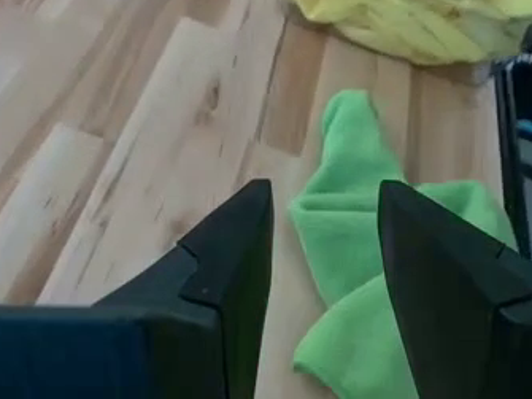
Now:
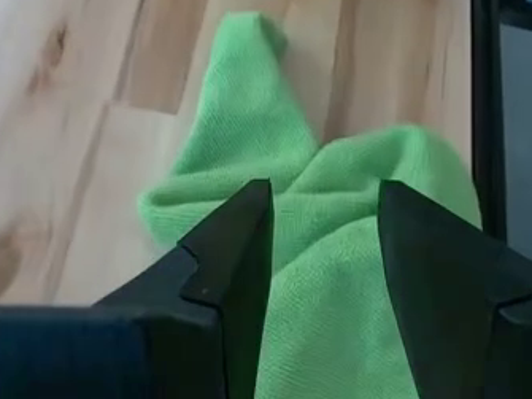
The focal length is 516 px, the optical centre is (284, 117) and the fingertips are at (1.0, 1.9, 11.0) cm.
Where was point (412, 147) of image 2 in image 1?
[476, 194]
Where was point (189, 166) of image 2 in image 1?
[322, 188]
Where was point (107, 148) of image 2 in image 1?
[252, 172]
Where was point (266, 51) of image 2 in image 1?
[373, 118]
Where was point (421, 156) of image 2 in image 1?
[483, 201]
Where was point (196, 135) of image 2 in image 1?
[325, 167]
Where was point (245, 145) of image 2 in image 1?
[359, 180]
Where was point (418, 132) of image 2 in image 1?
[480, 185]
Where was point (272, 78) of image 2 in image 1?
[377, 137]
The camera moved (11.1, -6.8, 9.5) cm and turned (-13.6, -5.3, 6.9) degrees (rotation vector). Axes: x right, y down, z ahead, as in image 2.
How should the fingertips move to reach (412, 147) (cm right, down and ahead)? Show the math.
In image 1: (476, 194)
Lens distortion: small
Corrected for the turn = (476, 194) rotated by (13.6, 5.3, -6.9) degrees = (533, 44)
Shift in x = 533 - 412 = 121 px
Pixels from centre = 533 - 284 = 249 px
Depth = (focal length × move right - pixels from centre × move ahead) / shift = (516 × 11.1 - 249 × 9.5) / 121 = (5727.6 - 2365.5) / 121 = 3362.1 / 121 = 27.8 cm
Right of the camera = (x - centre x) × depth / focal length = (412 - 284) × 27.8 / 516 = 6.9 cm
Down from the camera = (y - centre y) × depth / focal length = (147 - 117) × 27.8 / 516 = 1.6 cm
From the fingertips = (right, down, depth) - fingertips = (6.9, 1.6, 27.8) - (1.0, 1.9, 11.0) = (5.9, -0.3, 16.8) cm
Is that point where the fingertips would close? no
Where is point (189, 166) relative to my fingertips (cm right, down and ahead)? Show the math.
In image 1: (322, 188)
Lens distortion: small
Corrected for the turn = (322, 188) rotated by (13.6, 5.3, -6.9) degrees = (371, 57)
Shift in x = 371 - 189 = 182 px
Pixels from centre = 371 - 284 = 87 px
Depth = (focal length × move right - pixels from centre × move ahead) / shift = (516 × 11.1 - 87 × 9.5) / 182 = (5727.6 - 826.5) / 182 = 4901.1 / 182 = 26.9 cm
Right of the camera = (x - centre x) × depth / focal length = (189 - 284) × 26.9 / 516 = -5.0 cm
Down from the camera = (y - centre y) × depth / focal length = (166 - 117) × 26.9 / 516 = 2.6 cm
From the fingertips = (right, down, depth) - fingertips = (-5.0, 2.6, 26.9) - (1.0, 1.9, 11.0) = (-6.0, 0.7, 15.9) cm
Is that point where the fingertips would close? no
